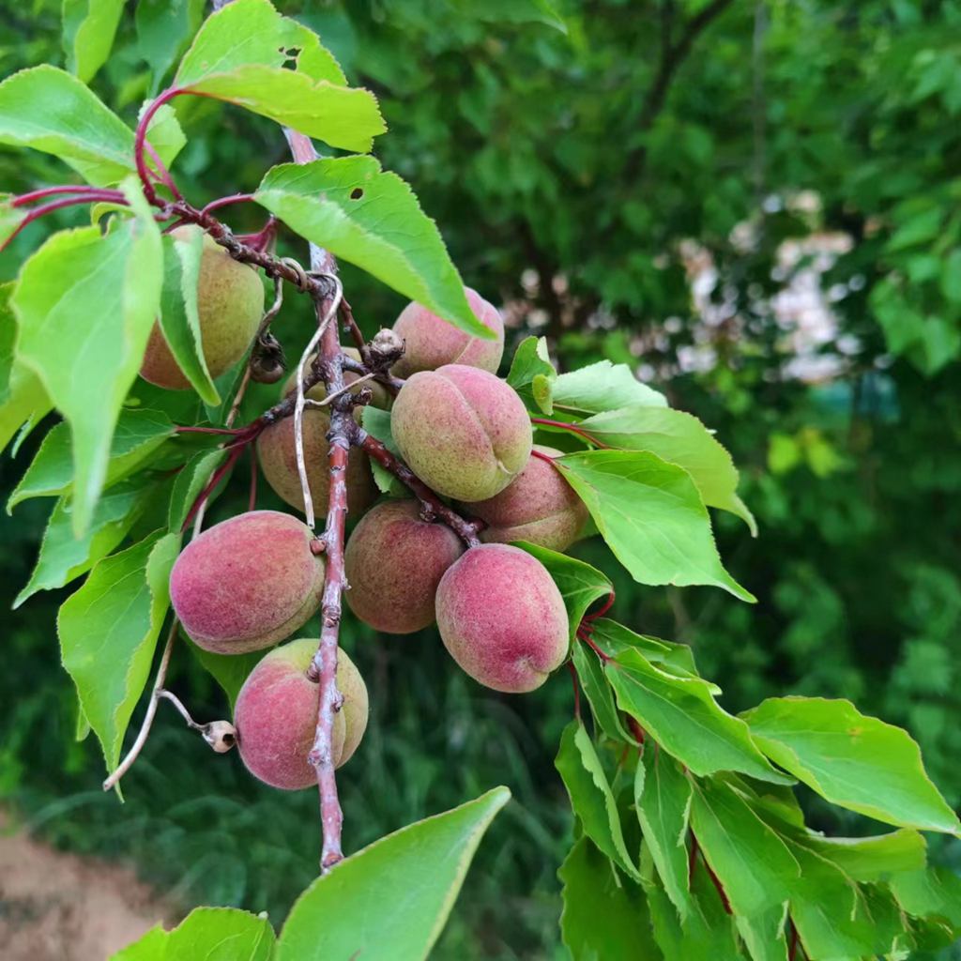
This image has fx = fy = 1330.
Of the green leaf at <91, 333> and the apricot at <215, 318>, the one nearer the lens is the green leaf.
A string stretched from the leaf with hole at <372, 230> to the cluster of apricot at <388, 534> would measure 10.0 cm.
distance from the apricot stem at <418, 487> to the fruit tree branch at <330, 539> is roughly 4.8 cm
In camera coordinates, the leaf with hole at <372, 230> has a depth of 32.6 cm.
